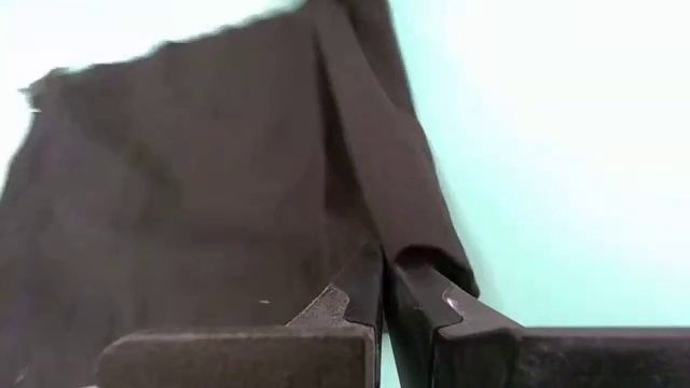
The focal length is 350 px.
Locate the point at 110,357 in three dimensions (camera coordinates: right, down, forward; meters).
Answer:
(-0.025, 0.017, 0.036)

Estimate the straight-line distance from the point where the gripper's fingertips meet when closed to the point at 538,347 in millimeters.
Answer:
75

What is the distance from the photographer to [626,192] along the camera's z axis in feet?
0.583

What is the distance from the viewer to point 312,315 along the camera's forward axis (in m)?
0.062

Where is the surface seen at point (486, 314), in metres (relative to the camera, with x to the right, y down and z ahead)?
(0.025, 0.021, 0.063)

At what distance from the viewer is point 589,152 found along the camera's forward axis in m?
0.190

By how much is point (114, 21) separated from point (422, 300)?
0.402 meters

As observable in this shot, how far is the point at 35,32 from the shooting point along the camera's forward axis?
351mm

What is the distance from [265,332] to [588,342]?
0.108 ft

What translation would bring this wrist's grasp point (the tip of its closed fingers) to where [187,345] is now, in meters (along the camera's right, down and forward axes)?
(-0.027, -0.004, -0.074)

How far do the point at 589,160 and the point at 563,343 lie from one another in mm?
192

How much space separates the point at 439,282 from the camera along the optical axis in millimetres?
76

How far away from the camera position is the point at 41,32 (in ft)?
1.143

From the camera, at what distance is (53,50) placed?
33.6 cm

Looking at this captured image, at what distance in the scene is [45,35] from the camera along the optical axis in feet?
1.134

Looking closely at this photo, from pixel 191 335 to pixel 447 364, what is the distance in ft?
0.126

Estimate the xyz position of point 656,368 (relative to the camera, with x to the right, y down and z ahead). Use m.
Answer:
(0.032, 0.018, 0.036)

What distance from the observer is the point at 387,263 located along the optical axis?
89mm

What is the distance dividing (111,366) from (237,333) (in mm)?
14
